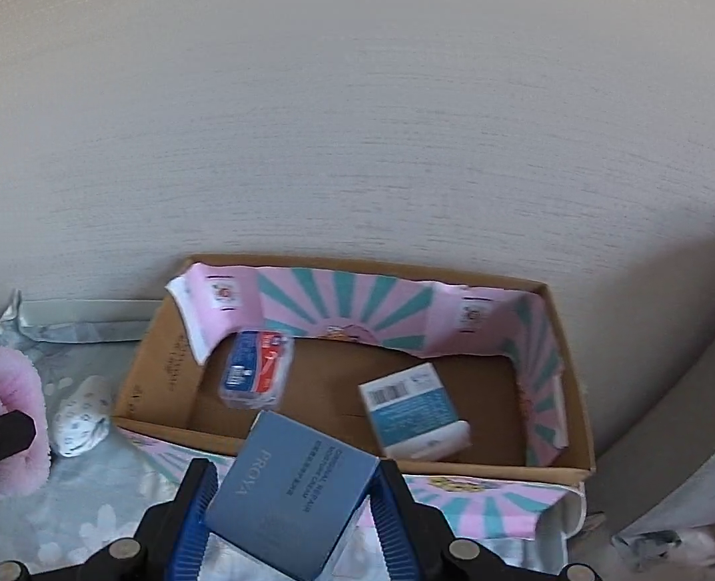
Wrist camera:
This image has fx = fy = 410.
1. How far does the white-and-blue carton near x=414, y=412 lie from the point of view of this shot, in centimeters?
30 cm
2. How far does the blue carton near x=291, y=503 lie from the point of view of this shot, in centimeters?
9 cm
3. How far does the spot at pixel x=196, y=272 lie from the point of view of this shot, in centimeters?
33 cm
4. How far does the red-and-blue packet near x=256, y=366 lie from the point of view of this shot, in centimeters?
33 cm
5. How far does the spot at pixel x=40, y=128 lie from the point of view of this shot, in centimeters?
24 cm
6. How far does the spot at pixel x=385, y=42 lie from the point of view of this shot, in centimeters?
24 cm
